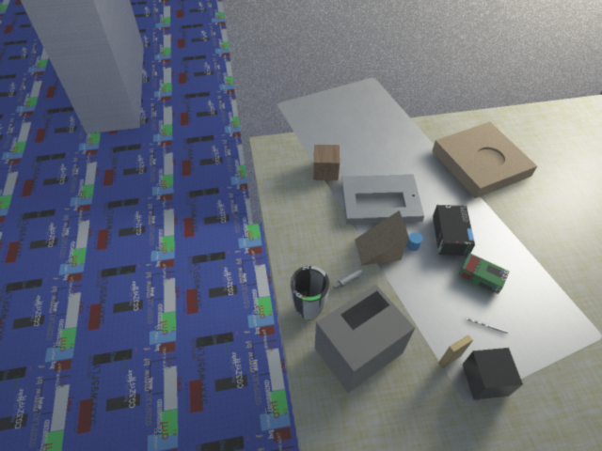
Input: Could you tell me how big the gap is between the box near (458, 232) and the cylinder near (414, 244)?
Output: 0.027 meters
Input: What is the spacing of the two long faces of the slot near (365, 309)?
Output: 0.024 meters
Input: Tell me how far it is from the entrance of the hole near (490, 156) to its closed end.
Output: 0.005 meters
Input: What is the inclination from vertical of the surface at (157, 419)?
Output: 90°
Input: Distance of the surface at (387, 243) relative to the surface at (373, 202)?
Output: 0.109 meters
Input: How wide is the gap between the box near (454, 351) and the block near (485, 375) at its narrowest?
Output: 0.008 meters
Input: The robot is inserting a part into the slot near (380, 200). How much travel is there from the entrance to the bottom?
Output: 0.012 meters
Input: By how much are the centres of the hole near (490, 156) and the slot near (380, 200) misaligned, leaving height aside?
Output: 0.214 meters
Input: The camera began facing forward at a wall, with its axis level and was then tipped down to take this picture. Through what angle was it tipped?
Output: 53°
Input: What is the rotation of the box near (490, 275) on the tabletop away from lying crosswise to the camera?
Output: 32°
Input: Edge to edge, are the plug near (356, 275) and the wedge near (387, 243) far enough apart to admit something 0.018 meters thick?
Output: No
